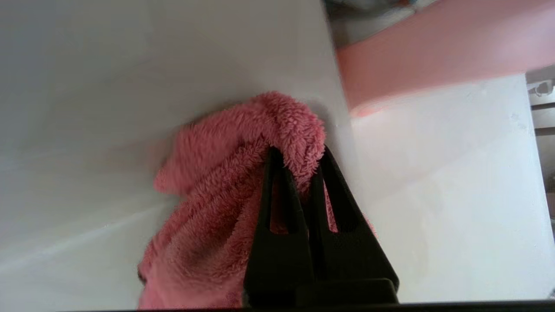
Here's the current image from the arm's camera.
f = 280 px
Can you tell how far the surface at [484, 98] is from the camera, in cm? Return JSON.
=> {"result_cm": 31.8}
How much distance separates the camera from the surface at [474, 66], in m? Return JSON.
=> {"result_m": 0.125}
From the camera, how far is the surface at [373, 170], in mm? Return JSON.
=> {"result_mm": 241}
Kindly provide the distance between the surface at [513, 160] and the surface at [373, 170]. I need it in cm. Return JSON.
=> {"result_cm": 23.5}
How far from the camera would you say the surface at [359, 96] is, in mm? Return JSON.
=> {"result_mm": 164}
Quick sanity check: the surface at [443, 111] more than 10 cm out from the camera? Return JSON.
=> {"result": true}
